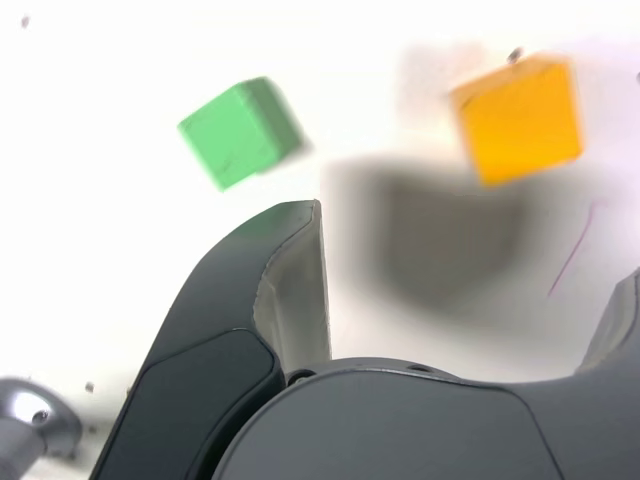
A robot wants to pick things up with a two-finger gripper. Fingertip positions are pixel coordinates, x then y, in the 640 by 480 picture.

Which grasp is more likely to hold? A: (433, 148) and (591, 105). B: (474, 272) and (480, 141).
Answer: A

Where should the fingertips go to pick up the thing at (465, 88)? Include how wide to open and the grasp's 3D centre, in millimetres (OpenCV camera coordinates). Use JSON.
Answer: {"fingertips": [[438, 141], [579, 87]], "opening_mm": 64, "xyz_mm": [90, -59, 185]}

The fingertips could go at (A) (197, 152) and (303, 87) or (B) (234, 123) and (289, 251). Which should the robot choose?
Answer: A

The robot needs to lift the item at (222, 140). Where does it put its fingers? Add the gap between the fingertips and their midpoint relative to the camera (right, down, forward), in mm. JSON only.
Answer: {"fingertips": [[188, 155], [323, 101]], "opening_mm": 86, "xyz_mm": [-36, -60, 212]}

